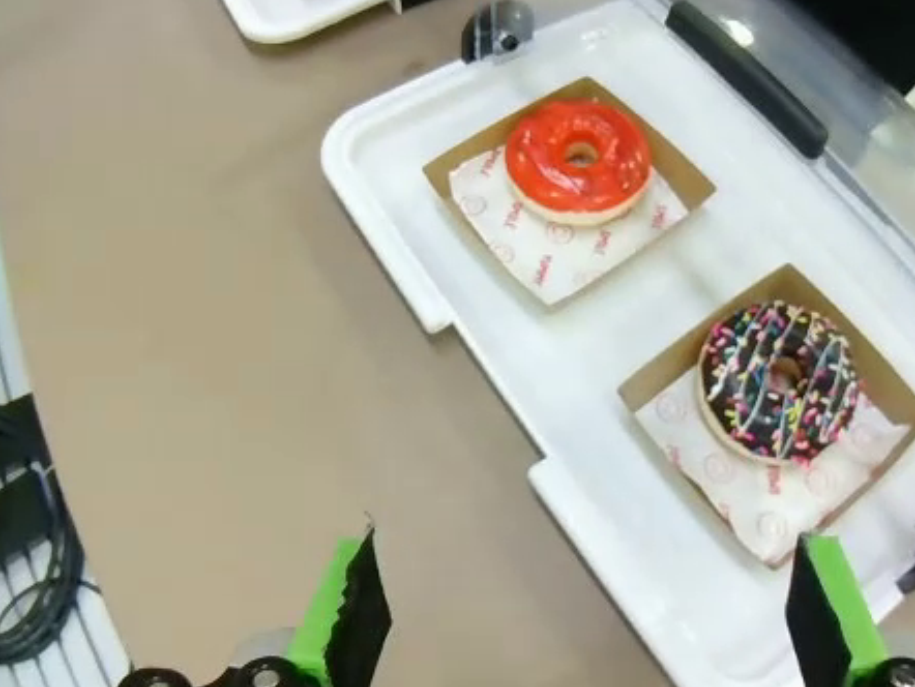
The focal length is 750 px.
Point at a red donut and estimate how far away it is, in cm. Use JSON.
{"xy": [576, 154], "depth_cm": 48.1}
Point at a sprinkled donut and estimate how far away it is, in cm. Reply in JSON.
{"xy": [779, 379], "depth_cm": 40.2}
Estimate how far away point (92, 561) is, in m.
0.372
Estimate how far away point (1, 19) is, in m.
0.574
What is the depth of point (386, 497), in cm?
40.4
